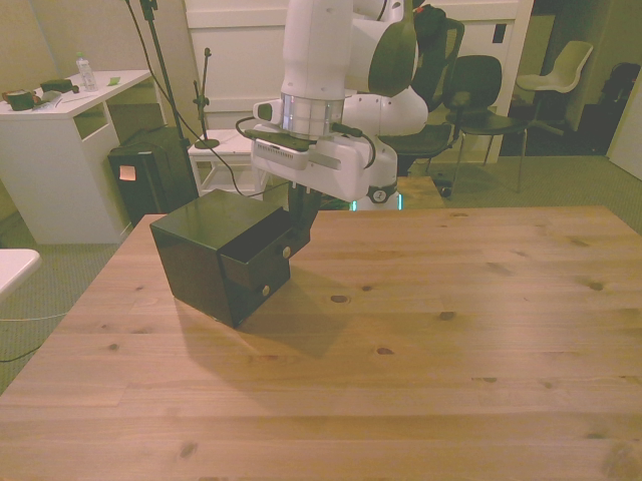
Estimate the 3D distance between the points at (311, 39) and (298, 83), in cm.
5.3
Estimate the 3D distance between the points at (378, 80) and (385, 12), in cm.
18.7
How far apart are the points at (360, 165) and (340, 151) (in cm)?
3.2
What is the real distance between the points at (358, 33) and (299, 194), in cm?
23.5
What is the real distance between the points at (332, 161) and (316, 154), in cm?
2.8
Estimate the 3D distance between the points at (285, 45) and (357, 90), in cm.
13.5
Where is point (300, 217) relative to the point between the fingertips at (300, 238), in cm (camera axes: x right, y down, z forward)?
0.2, -3.2, -2.9
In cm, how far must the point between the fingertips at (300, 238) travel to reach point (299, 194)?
7.9
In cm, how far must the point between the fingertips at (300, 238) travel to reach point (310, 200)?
7.9
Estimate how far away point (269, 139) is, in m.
0.587
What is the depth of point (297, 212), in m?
0.604
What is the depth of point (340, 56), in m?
0.480
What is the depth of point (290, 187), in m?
0.597
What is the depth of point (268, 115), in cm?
54.9
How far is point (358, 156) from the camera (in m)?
0.503
